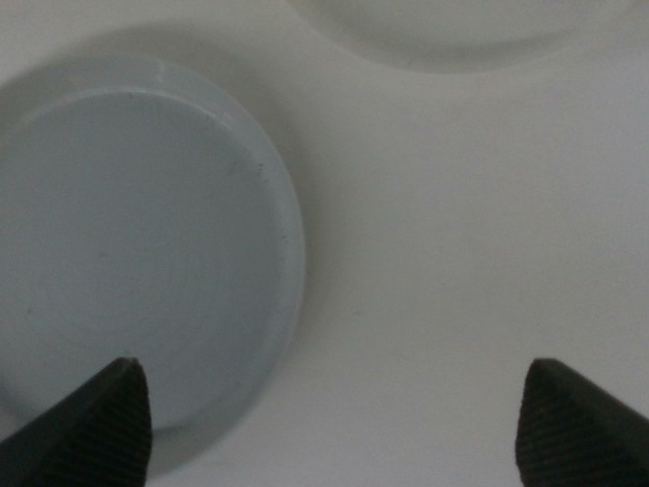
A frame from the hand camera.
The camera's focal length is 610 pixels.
What is the Euclidean distance between the grey bowl @ (99,257) and the point at (552,305) (millimetres)?
194 millimetres

Please report the distance between the lens and the point at (561,355). (in millimetres)
249 millimetres

What's the camera depth reading for the grey bowl @ (99,257) (millimetres)?
270 millimetres

